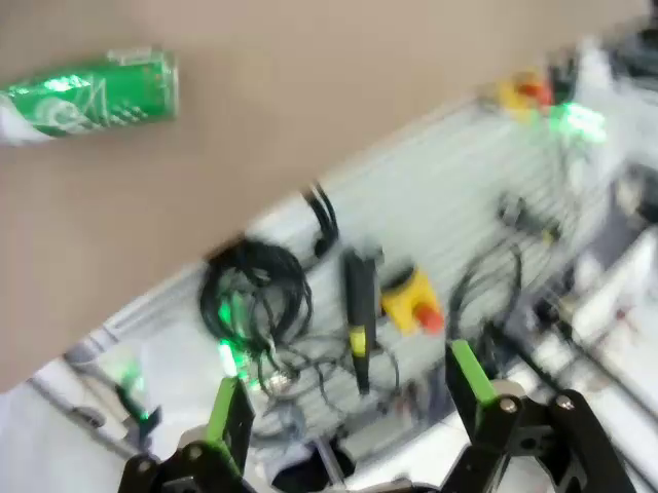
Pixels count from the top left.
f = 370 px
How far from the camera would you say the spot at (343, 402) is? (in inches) 26 in
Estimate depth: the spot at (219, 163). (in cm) 29 cm
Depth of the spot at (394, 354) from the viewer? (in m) 0.67 m
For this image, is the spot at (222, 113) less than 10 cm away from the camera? no
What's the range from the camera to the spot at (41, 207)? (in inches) 9 in
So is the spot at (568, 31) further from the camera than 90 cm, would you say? no
